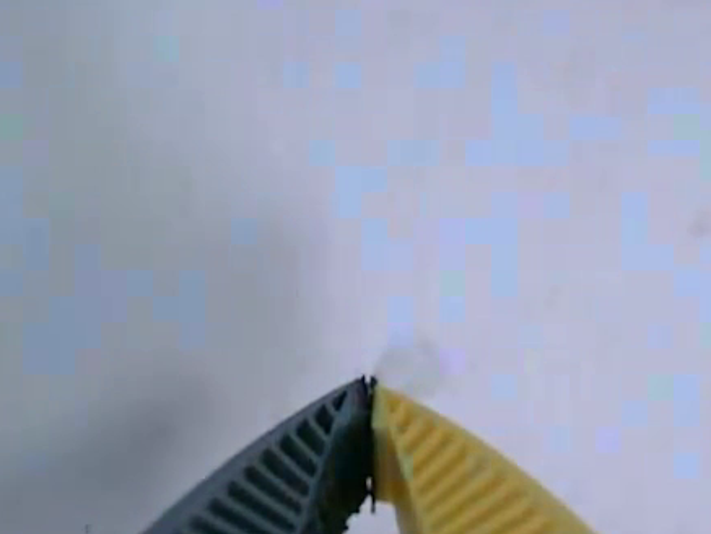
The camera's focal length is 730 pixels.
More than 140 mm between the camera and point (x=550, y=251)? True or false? True.
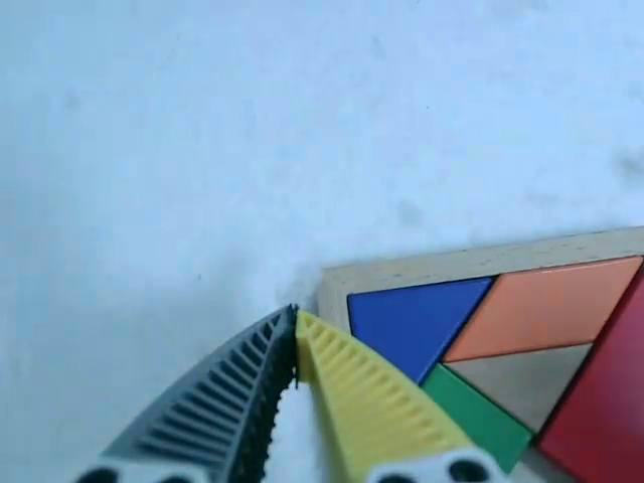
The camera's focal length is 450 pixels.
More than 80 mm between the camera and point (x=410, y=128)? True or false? True.
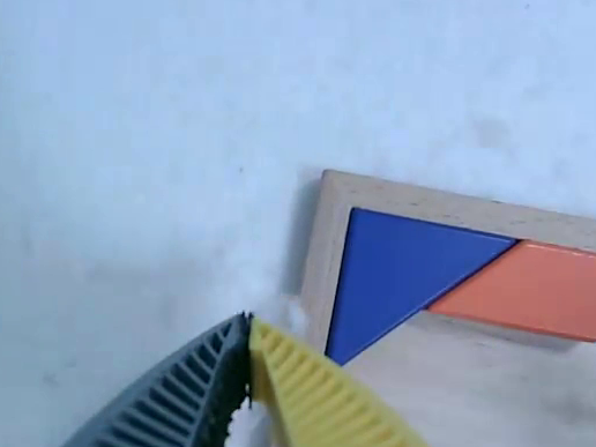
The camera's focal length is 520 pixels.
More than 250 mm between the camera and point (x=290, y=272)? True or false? False.
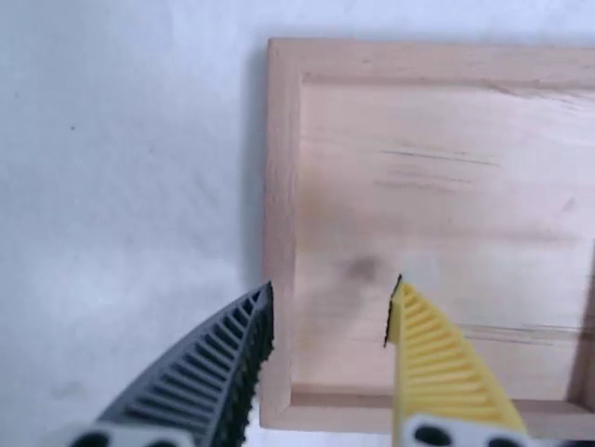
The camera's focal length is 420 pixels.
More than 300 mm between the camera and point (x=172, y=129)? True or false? False.
